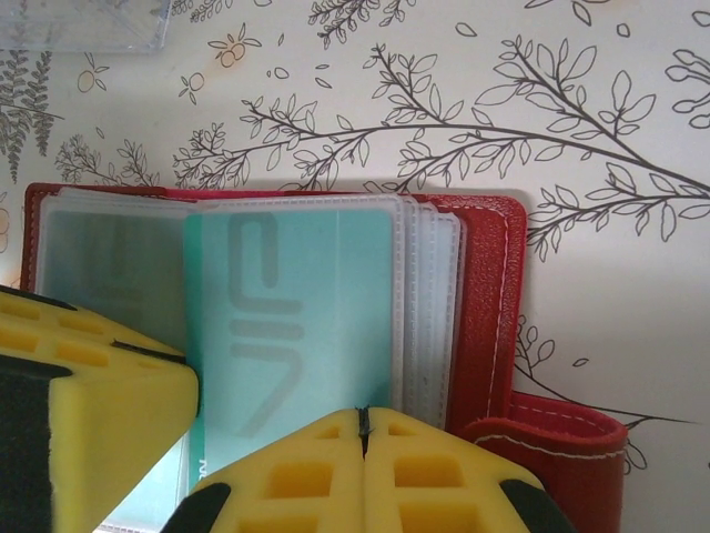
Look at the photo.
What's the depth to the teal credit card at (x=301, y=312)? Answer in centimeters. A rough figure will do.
Depth: 10 cm.
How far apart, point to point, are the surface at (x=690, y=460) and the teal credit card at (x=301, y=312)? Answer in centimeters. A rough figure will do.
Somewhere around 8 cm.
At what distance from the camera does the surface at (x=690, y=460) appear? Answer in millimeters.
80 mm.
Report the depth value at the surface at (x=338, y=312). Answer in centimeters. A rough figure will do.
Approximately 10 cm.
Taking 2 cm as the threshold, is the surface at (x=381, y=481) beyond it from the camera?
Yes
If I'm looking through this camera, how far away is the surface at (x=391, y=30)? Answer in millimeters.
Estimated at 107 mm.
